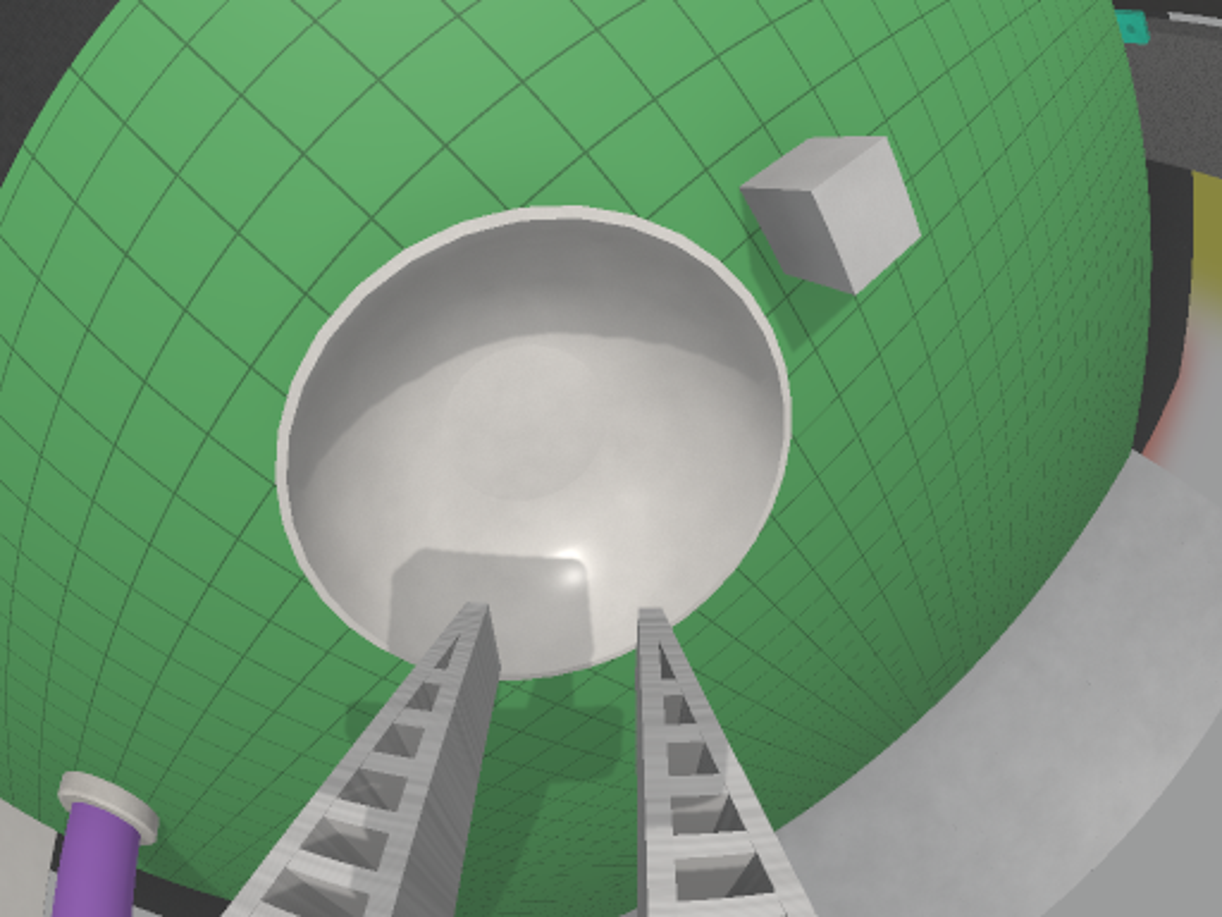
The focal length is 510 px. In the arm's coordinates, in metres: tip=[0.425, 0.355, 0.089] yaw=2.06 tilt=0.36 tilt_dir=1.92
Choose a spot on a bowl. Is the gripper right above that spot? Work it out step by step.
Bowl: pixel (533, 438)
Where the gripper would land: (486, 413)
Gap right in the picture ≈ 0.016 m
Gap up in the picture ≈ -0.013 m
Picture right, in the arm's axes = (cos(yaw), sin(yaw)) = (cos(2.06), sin(2.06)) = (-0.470, 0.883)
Picture up, in the arm's axes = (-sin(yaw), cos(yaw)) = (-0.883, -0.470)
Move = gap right × picture right + gap up × picture up = 0.016 × (-0.470, 0.883) + (-0.013) × (-0.883, -0.470) = (0.004, 0.020) m
Goal = tip + move = (0.425, 0.355) + (0.004, 0.020) = (0.429, 0.375) m
Length of the move = √(0.004² + 0.020²) = 0.02040 m
Lined up (within 0.02 m)? 0.02040 ≥ 0.02, so no
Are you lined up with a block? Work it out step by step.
Block: pixel (834, 211)
Where the gripper would land: (486, 413)
Gap right in the picture ≈ 0.106 m
Gap up in the picture ≈ 0.070 m
Picture right, in the arm's axes = (cos(yaw), sin(yaw)) = (cos(2.06), sin(2.06)) = (-0.470, 0.883)
Picture up, in the arm's axes = (-sin(yaw), cos(yaw)) = (-0.883, -0.470)
Move = gap right × picture right + gap up × picture up = 0.106 × (-0.470, 0.883) + 0.070 × (-0.883, -0.470) = (-0.112, 0.061) m
Goal = tip + move = (0.425, 0.355) + (-0.112, 0.061) = (0.313, 0.416) m
Length of the move = √((-0.112)² + 0.061²) = 0.128 m
Lined up (within 0.02 m)? 0.128 ≥ 0.02, so no
